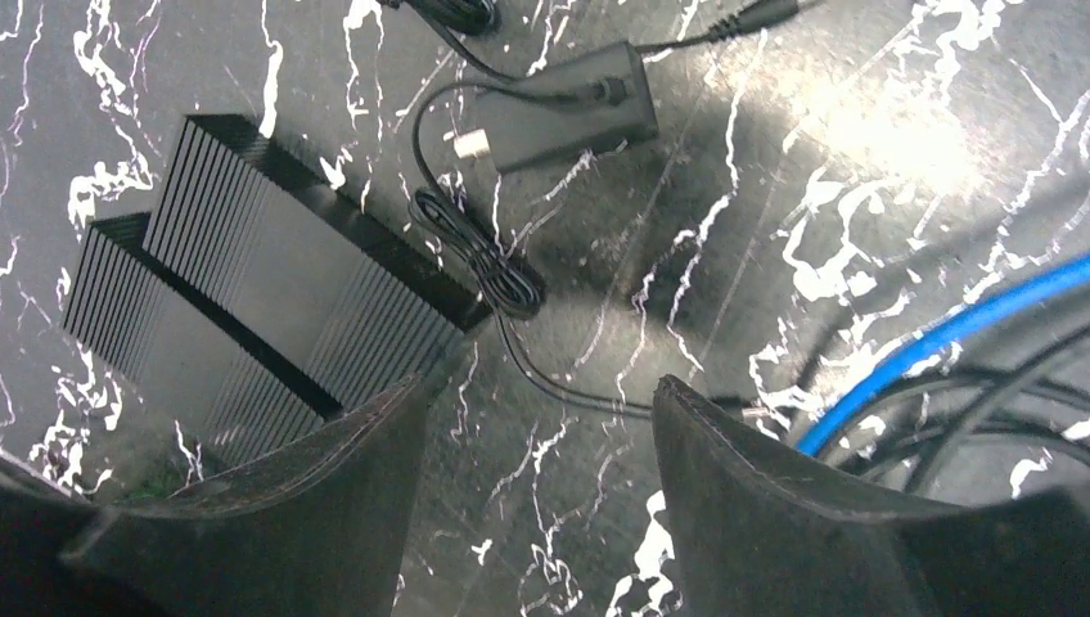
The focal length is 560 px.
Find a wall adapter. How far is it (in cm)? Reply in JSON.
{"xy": [531, 134], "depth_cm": 16.9}
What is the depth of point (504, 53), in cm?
19.6
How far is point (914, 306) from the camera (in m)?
0.18
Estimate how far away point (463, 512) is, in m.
0.27
